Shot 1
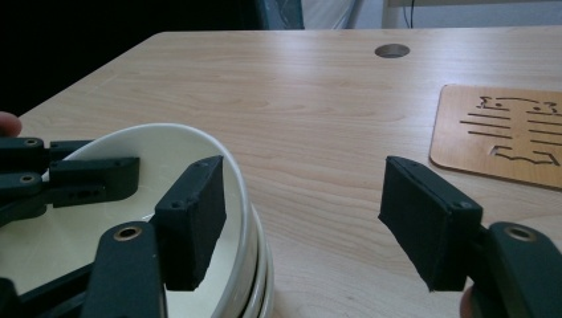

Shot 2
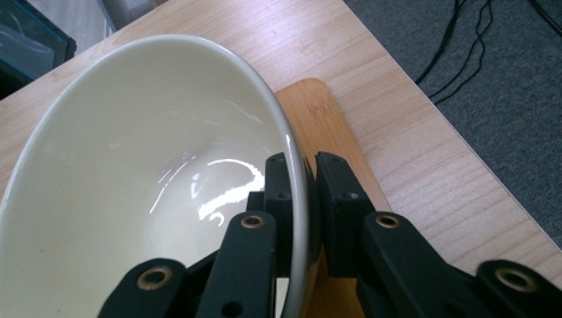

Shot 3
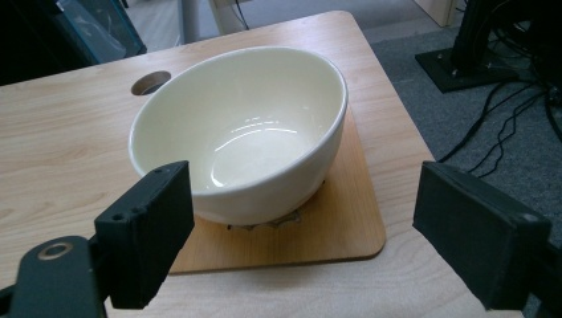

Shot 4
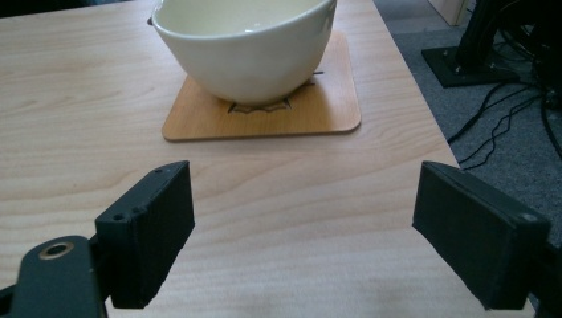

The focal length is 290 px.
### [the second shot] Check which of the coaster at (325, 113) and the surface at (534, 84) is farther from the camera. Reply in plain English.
Comparing how far the coaster at (325, 113) and the surface at (534, 84) are from the camera, the farther is the surface at (534, 84).

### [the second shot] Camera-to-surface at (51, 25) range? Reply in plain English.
The surface at (51, 25) lies at roughly 60.1 inches from the camera.

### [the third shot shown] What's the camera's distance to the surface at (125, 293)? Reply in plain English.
The surface at (125, 293) has a depth from the camera of 2.6 inches.

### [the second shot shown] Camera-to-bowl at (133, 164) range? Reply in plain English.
The bowl at (133, 164) appears at a camera distance of 7.2 inches.

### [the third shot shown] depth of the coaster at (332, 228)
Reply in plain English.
In camera coordinates, the coaster at (332, 228) has a depth of 6.6 inches.

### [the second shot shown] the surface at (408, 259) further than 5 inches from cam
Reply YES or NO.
NO.

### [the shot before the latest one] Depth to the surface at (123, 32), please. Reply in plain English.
The camera is separated from the surface at (123, 32) by 68.0 inches.

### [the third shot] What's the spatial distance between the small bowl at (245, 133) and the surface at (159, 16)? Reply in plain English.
The segment joining the small bowl at (245, 133) and the surface at (159, 16) has a length of 110.1 inches.

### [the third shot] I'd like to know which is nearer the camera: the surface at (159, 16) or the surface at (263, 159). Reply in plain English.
Of the two, the surface at (159, 16) and the surface at (263, 159), the one nearest the camera is the surface at (263, 159).

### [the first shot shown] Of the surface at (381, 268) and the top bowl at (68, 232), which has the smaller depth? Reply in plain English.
Of the two, the surface at (381, 268) and the top bowl at (68, 232), the one nearest the camera is the top bowl at (68, 232).

